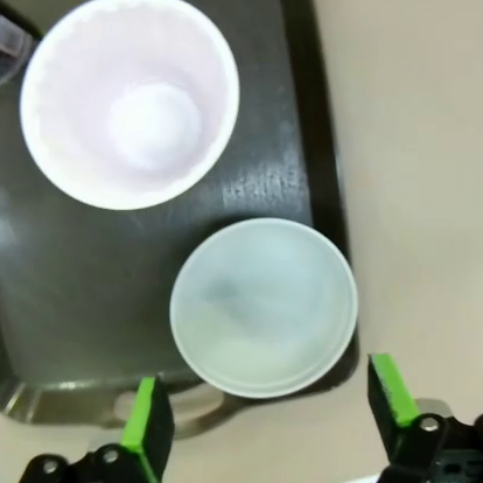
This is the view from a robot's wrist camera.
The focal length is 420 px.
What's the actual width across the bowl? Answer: 12.6 centimeters
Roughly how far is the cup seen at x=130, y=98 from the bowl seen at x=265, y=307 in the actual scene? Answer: 17.6 centimeters
